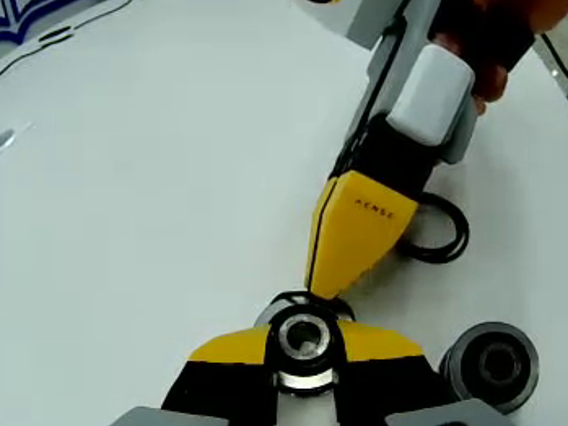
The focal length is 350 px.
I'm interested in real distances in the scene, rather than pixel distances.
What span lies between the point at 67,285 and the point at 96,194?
75 mm

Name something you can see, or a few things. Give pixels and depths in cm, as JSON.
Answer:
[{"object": "wheel", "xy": [303, 340], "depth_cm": 13.3}]

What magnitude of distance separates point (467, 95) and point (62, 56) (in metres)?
0.650

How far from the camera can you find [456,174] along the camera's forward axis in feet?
0.664

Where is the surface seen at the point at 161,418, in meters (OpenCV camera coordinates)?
(-0.025, 0.042, 0.058)

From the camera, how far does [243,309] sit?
15.6cm

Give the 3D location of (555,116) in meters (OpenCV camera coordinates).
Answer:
(0.255, -0.082, 0.240)

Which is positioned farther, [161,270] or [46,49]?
[46,49]

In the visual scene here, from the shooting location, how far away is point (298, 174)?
21.5cm

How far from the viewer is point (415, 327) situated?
140mm

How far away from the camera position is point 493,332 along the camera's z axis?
0.115m

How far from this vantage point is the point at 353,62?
325 mm

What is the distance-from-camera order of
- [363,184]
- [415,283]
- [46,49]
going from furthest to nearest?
[46,49], [415,283], [363,184]

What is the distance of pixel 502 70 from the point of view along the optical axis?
0.138m

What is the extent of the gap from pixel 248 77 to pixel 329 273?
254mm

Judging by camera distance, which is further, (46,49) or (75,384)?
(46,49)

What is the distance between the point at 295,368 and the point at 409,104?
103mm

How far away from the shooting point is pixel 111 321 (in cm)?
15.3
